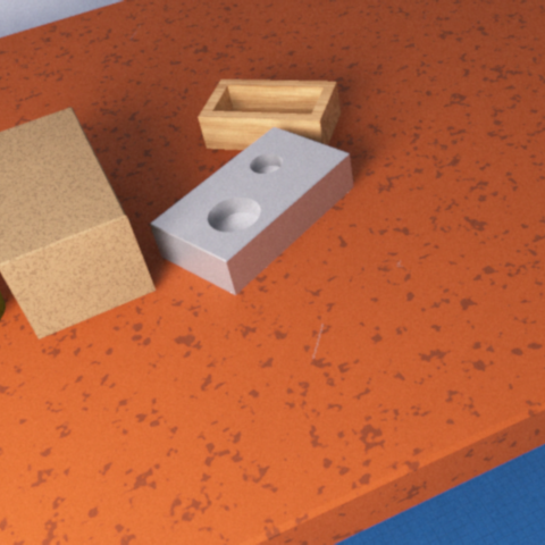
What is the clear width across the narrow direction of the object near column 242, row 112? Roughly 2.9 cm.
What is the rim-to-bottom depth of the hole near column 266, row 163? Roughly 0.8 cm.
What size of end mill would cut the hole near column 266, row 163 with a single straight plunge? Roughly 1.8 cm.
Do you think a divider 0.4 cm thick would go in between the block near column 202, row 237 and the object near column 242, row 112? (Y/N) Y.
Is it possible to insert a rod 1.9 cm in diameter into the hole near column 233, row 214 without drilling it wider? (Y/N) Y.
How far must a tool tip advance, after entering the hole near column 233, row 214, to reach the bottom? Roughly 1.0 cm.
